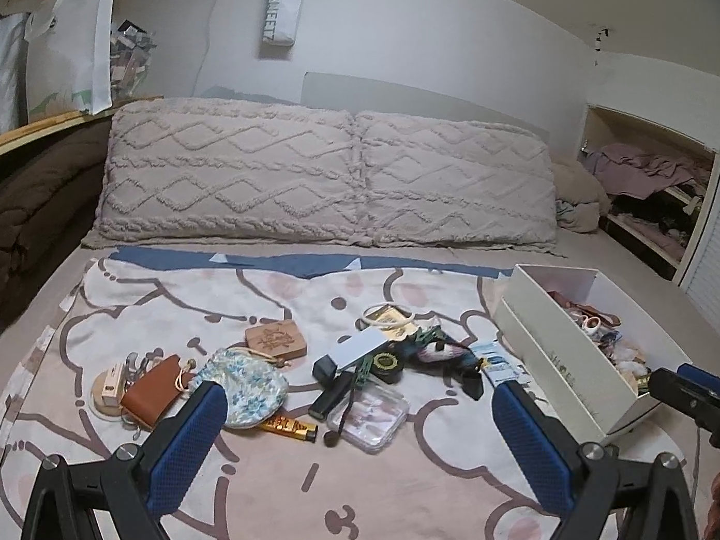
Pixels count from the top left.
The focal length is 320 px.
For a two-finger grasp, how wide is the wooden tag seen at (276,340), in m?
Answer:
0.076 m
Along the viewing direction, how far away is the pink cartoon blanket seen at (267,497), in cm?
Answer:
24.2 cm
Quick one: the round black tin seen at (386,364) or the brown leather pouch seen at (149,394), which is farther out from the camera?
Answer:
the round black tin
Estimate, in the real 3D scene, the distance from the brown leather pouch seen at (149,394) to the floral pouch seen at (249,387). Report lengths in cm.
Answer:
11.6 cm
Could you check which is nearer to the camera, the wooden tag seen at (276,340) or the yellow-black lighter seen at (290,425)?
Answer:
the yellow-black lighter
